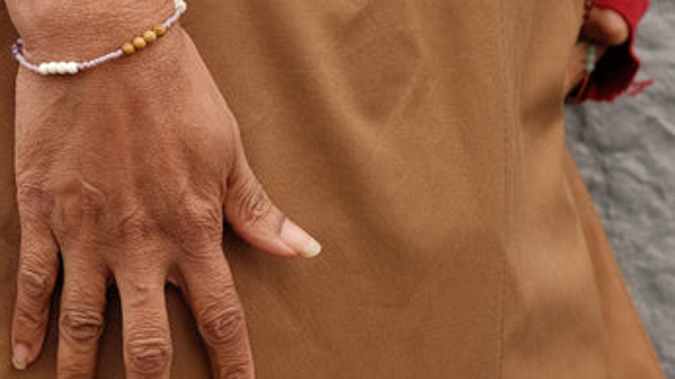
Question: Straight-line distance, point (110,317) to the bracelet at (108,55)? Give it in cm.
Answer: That's roughly 12.1cm.

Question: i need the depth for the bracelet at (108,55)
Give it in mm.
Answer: Somewhere near 851mm.

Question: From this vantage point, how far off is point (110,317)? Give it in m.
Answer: Looks like 0.899m.

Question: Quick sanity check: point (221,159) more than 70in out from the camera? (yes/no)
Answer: no

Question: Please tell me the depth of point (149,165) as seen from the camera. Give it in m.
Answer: Around 0.863m.

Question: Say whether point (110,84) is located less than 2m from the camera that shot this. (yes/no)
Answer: yes

